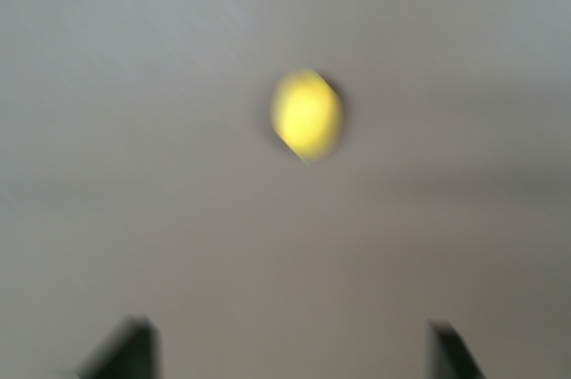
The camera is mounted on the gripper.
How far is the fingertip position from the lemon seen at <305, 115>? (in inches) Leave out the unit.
13.6
